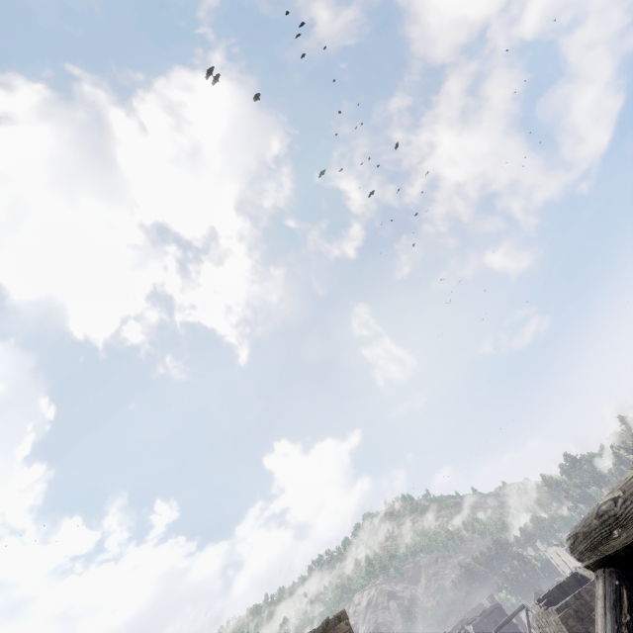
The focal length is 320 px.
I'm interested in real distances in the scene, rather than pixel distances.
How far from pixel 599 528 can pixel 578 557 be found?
2.96 ft

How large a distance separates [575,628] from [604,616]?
30.0 metres

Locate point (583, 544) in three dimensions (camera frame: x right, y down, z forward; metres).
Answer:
(2.91, 2.49, 3.46)

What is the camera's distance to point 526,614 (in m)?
37.9

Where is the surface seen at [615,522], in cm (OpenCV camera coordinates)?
(272, 187, 288)

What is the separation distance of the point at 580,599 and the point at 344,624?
1898 cm

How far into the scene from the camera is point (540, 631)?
24422 millimetres

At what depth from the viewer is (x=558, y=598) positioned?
30.2 metres

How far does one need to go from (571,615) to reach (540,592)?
2378 inches

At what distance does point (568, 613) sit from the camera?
2208cm

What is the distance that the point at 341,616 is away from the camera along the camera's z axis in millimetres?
17250

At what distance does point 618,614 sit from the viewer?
297cm

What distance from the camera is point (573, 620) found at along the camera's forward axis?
21812mm

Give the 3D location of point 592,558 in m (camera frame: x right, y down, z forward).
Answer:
(2.98, 2.61, 3.41)

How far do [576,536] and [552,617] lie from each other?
98.9ft

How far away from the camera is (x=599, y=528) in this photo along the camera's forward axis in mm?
3113

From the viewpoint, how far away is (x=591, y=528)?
3.25m

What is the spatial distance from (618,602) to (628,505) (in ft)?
4.04
